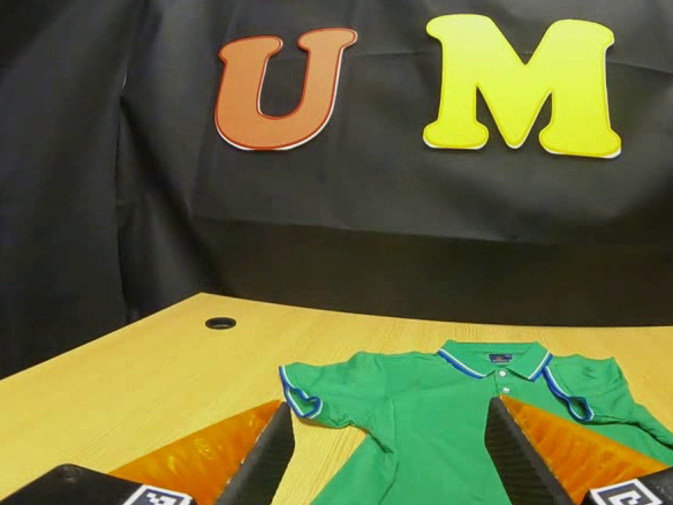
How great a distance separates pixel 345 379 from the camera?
0.446 meters

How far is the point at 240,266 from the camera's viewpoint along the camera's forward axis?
775 mm

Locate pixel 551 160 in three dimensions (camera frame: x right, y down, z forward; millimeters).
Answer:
(358, -177, 528)

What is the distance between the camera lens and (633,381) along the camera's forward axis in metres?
0.358

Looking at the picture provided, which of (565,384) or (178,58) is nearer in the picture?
(565,384)

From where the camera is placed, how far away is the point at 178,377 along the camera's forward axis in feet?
1.496

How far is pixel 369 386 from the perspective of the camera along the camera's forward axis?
1.405ft

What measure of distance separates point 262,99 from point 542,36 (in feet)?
1.856

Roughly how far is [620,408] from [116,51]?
4.390ft

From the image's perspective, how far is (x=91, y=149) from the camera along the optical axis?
2.523 feet

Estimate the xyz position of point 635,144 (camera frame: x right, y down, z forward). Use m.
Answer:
(0.508, -0.214, 0.458)

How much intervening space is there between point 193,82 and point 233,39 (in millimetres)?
144

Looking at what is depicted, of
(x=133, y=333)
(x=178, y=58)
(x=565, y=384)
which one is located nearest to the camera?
(x=565, y=384)

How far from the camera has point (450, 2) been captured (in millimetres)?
533

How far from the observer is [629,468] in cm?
6.8

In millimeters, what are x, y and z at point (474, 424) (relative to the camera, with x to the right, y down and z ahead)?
(138, 211, 334)

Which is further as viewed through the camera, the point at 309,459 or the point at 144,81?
the point at 144,81

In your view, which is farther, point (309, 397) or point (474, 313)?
point (474, 313)

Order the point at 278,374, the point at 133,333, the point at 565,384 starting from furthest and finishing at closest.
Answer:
1. the point at 133,333
2. the point at 278,374
3. the point at 565,384

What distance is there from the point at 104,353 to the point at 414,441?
0.494 m

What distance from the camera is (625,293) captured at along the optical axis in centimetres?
52.9

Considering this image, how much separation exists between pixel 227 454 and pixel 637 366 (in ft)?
1.887

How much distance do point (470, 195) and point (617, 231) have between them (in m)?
0.280
